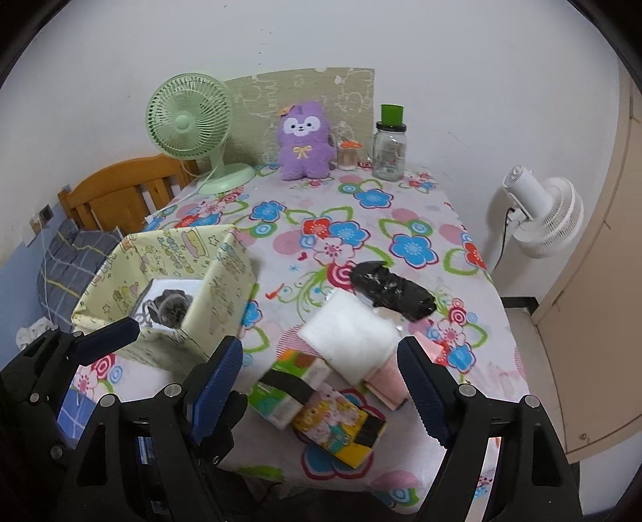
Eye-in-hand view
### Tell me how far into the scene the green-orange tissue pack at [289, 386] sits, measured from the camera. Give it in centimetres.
~19.4cm

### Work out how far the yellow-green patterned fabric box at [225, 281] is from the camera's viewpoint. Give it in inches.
~9.5in

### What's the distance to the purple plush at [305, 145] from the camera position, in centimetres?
~53.2cm

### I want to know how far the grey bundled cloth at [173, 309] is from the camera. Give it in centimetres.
~25.9cm

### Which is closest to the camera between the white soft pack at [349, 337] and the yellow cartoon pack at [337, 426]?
the yellow cartoon pack

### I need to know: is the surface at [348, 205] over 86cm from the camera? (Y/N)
N

